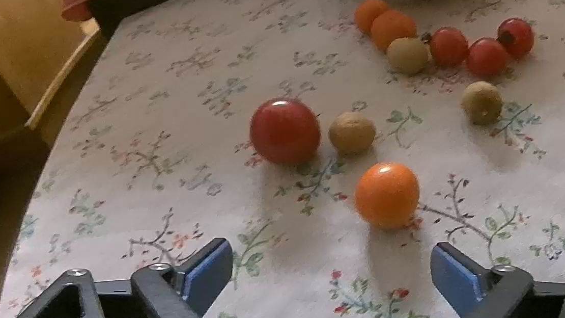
Which side of the small orange fruit @ (386, 193), right or left, should a spoon go if it must sit between the small orange fruit @ (386, 193) and the red tomato @ (284, 131) in the picture?
(A) right
(B) left
=> (B)
To push the small orange fruit @ (386, 193) away from the red tomato @ (284, 131), which side of the small orange fruit @ (386, 193) does my hand go on, right or left, from the camera's view?
(A) right
(B) left
=> (B)
